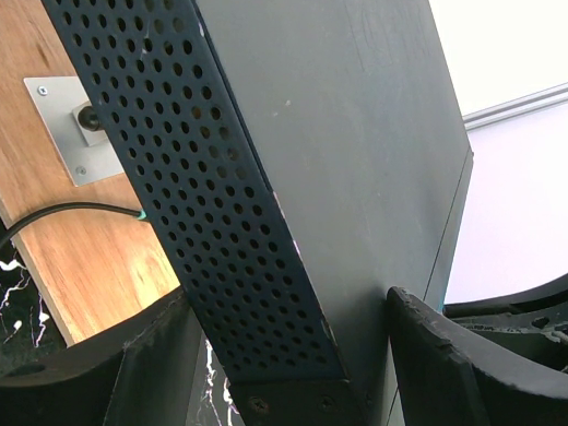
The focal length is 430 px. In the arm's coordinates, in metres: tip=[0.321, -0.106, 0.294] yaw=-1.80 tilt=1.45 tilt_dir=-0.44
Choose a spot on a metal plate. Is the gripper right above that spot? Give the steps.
Metal plate: pixel (56, 96)
Spot straight below the gripper: (296, 298)
Gap right in the image ≈ 0.007 m (measured in the arm's xy plane; from this camera angle, the point appears left of the landing spot)
Gap up in the image ≈ 0.241 m
Image right, in the arm's axes = (cos(yaw), sin(yaw)) = (cos(-1.80), sin(-1.80)) = (-0.227, -0.974)
Image up, in the arm's axes = (-sin(yaw), cos(yaw)) = (0.974, -0.227)
Move = gap right * image right + gap up * image up = 0.007 * (-0.227, -0.974) + 0.241 * (0.974, -0.227) = (0.233, -0.062) m
New position = tip + move = (0.321, -0.106) + (0.233, -0.062) = (0.554, -0.168) m
Length of the move = sqrt(0.233^2 + (-0.062)^2) = 0.241 m
Lined up (within 0.02 m)? 0.241 >= 0.02, so no
